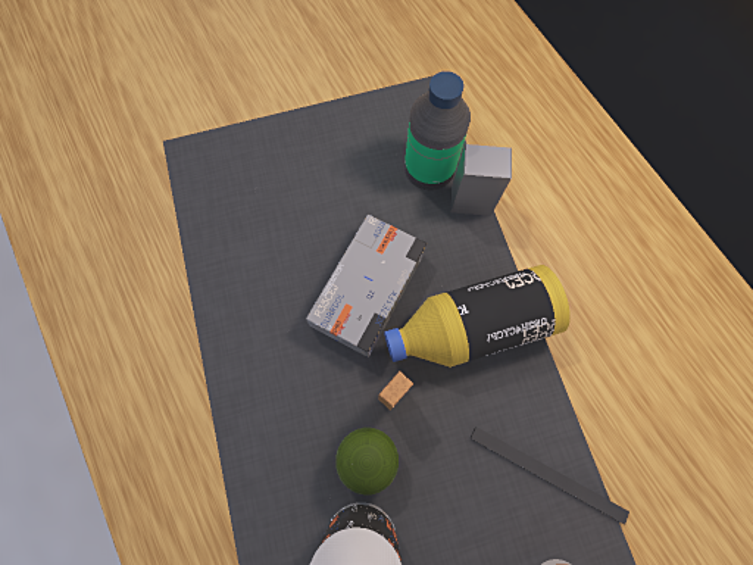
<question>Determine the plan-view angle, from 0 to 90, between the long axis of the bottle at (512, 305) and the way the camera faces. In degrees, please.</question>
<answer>73</answer>
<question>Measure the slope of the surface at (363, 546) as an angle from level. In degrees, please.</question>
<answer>62</answer>
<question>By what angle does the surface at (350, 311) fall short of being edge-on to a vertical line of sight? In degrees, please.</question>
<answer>90</answer>
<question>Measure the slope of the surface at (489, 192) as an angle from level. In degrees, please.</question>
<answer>90</answer>
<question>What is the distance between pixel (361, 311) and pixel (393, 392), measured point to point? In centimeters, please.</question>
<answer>9.5</answer>
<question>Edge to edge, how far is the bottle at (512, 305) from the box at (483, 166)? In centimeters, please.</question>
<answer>7.8</answer>
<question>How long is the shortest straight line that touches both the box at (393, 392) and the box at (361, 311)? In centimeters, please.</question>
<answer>3.5</answer>
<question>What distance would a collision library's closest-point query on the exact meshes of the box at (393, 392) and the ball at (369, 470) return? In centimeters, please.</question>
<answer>2.1</answer>
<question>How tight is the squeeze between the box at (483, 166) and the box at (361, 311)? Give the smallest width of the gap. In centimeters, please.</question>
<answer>6.0</answer>
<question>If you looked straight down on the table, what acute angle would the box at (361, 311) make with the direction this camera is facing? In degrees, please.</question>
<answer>28</answer>
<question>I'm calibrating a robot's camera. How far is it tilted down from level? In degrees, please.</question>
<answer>73</answer>
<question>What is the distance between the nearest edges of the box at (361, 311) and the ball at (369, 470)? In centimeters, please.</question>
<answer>6.8</answer>
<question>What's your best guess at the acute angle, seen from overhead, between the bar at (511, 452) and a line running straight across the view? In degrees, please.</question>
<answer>29</answer>
